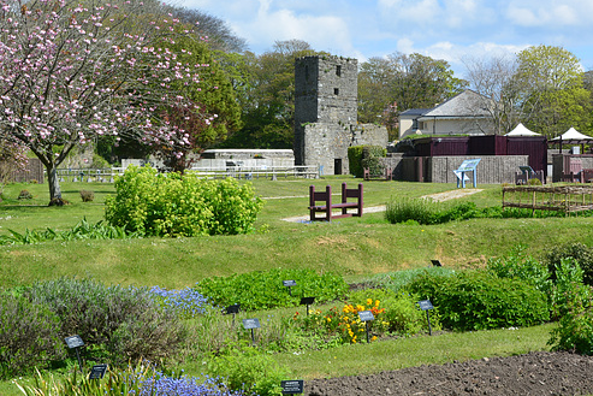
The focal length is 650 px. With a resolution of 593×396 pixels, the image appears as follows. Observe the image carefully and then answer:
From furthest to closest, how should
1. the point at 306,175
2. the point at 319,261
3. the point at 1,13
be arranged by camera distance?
the point at 306,175, the point at 1,13, the point at 319,261

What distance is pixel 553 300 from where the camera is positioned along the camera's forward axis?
822cm

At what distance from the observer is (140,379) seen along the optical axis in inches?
189

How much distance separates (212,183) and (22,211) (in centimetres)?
885

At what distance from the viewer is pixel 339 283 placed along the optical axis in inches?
375

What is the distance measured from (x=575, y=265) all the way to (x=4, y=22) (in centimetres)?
1835

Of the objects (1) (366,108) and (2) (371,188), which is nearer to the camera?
(2) (371,188)

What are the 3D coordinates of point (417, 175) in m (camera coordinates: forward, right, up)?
(35.23, 6.53, 1.23)

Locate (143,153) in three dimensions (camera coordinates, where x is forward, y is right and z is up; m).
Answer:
(42.36, -9.99, 2.91)

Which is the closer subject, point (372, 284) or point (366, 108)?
point (372, 284)

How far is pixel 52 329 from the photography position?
619cm

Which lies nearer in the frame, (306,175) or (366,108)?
(306,175)

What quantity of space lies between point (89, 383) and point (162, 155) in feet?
83.9

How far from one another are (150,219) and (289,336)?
259 inches

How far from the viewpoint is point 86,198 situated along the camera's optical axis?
2230cm

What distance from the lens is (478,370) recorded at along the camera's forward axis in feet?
18.6

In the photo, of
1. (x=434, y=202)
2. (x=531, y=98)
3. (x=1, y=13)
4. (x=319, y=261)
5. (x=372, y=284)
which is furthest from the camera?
(x=531, y=98)

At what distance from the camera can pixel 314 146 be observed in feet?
160

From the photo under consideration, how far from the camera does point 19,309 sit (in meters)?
6.24

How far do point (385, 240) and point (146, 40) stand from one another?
14.1 m

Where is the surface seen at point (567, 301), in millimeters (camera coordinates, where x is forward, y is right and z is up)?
(8164, 3355, -1283)

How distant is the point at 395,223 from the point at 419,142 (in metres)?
24.0

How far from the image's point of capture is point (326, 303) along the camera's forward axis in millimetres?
9069
